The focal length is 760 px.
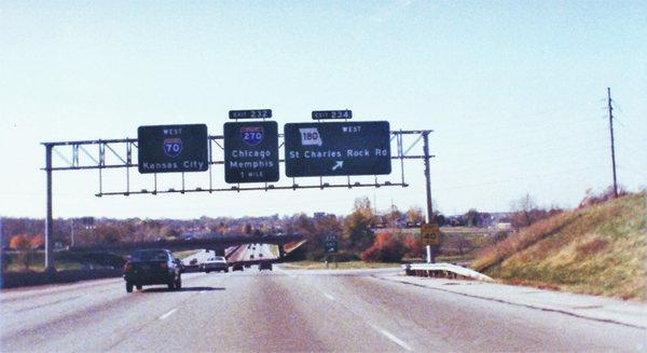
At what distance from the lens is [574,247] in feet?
107

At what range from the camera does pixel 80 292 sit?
3519 cm

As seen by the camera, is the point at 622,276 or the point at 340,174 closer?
the point at 622,276

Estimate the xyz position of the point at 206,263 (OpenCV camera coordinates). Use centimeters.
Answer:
(-1142, 852, 7419)

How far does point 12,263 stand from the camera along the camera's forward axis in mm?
45906

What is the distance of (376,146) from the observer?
135 feet

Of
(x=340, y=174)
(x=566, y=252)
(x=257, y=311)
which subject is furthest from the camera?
(x=340, y=174)

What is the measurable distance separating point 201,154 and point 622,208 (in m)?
21.3

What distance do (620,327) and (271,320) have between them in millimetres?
8295

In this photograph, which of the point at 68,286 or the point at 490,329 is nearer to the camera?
the point at 490,329

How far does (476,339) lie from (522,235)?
29.5m

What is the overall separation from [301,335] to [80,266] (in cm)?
6878

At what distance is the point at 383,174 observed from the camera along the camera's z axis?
136 feet

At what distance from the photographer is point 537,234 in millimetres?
40031

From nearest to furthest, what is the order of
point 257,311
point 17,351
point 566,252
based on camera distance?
point 17,351
point 257,311
point 566,252

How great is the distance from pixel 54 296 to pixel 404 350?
22.5 metres

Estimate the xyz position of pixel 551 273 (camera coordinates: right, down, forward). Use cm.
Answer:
(933, 397, 3109)

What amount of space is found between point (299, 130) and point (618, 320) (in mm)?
26465

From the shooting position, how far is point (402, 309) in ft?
70.6

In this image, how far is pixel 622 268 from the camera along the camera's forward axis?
2578 cm

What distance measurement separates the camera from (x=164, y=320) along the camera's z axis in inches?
763

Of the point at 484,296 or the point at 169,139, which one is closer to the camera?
the point at 484,296

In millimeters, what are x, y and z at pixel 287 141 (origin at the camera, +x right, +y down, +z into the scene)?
(-1953, -1865, 41094)
